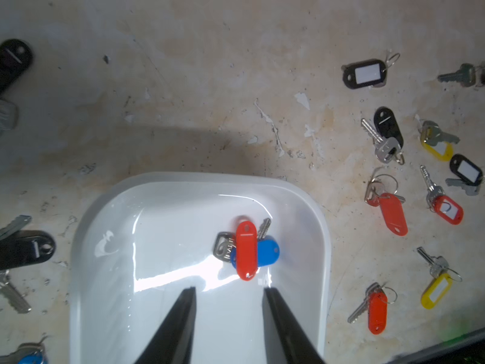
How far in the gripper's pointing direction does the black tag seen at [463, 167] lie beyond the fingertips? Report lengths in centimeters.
16.5 centimeters.
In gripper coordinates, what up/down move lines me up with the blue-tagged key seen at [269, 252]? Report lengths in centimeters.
5.5 centimeters down.
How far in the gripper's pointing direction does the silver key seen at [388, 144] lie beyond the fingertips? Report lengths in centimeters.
15.2 centimeters.
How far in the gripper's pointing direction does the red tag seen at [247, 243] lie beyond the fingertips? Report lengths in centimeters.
7.9 centimeters.
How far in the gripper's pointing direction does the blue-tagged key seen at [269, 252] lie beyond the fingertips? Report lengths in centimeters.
8.2 centimeters.
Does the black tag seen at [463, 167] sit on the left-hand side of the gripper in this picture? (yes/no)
No.
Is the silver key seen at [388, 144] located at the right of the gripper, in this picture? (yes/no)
Yes.
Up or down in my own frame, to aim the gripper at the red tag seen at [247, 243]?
Down.
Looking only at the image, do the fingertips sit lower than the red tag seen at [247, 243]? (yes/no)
Yes.
